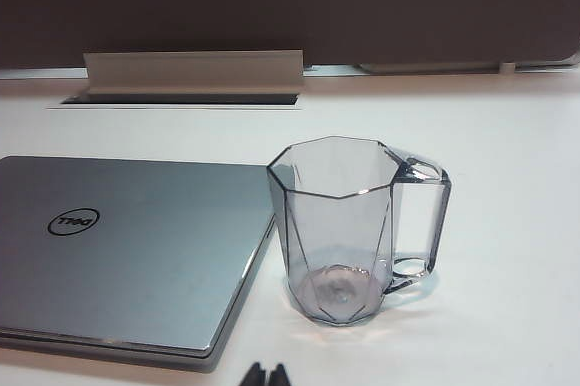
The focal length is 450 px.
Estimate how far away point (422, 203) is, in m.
0.411
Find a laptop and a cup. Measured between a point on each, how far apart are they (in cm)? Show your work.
Laptop: at (124, 261), depth ≈ 33.2 cm
Cup: at (336, 186), depth ≈ 31.0 cm
Difference in the image plane ≈ 16.2 cm
Depth difference = 33.2 - 31.0 = 2.2 cm
Distance = √(difference in the image plane² + depth difference²) = √(16.2² + 2.2²) = 16.3 cm
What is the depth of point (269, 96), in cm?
69.7
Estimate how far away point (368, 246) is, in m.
0.258
